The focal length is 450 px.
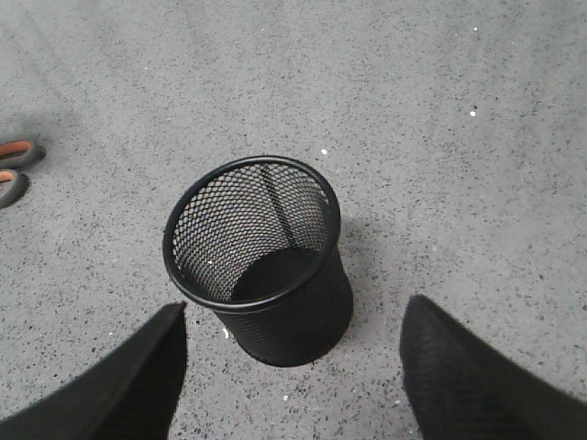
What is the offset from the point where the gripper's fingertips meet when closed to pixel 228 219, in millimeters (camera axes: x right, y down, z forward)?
(-39, -27, 135)

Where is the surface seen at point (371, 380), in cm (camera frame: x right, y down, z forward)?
(4.3, 9.7, 25.8)

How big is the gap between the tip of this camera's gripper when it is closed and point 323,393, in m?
0.160

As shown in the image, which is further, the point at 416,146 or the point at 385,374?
the point at 416,146

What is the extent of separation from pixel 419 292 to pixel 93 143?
13.04 inches

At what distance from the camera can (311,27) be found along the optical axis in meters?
0.476

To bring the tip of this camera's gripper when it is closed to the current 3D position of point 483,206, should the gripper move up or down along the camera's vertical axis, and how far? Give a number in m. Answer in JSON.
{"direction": "up", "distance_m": 0.034}

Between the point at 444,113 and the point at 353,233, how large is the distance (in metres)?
0.134

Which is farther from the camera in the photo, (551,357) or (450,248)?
(450,248)

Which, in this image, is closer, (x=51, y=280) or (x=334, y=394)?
(x=334, y=394)

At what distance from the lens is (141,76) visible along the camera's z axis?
0.482m

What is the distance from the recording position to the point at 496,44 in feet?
1.321

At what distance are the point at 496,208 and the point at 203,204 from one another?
0.199m

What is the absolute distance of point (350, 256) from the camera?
0.307 metres

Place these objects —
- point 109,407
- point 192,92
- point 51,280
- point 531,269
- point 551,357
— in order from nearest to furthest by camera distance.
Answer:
point 109,407 < point 551,357 < point 531,269 < point 51,280 < point 192,92

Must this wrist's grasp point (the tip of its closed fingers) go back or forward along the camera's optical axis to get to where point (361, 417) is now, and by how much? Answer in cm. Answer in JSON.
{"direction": "forward", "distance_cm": 13.1}

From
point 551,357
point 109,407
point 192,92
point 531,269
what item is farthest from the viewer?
point 192,92

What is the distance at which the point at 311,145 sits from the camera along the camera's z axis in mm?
376

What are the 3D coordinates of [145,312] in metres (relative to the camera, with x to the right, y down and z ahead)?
(-0.105, 0.070, 0.312)

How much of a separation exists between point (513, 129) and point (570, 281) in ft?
0.420

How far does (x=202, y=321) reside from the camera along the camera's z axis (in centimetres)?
29.9

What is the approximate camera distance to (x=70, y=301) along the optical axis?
1.085 ft

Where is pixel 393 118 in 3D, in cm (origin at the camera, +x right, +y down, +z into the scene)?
(8.1, -7.7, 37.5)

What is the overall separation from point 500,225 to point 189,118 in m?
0.286

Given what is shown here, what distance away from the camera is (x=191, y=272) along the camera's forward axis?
0.226 metres

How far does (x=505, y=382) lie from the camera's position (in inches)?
2.92

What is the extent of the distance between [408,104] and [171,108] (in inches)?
8.88
